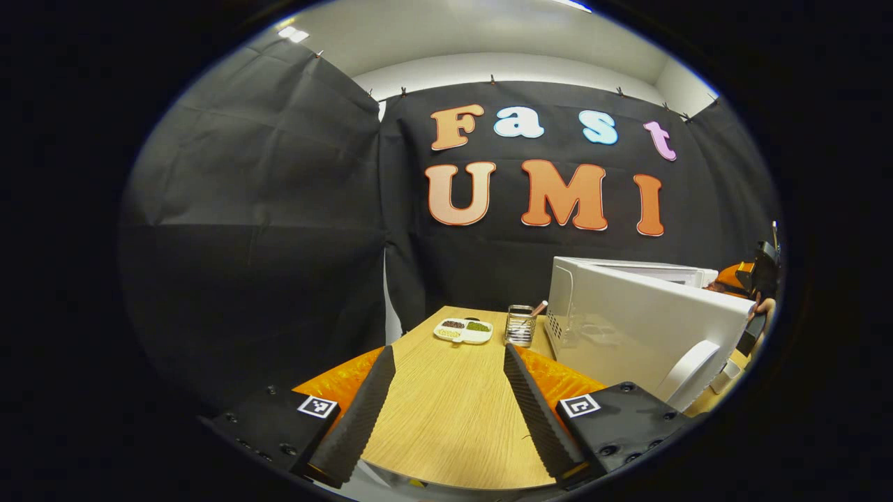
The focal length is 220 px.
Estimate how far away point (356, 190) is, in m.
0.84
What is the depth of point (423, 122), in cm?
95.8
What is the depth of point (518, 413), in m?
0.24
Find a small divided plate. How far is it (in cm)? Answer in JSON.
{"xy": [451, 333], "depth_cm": 55.5}
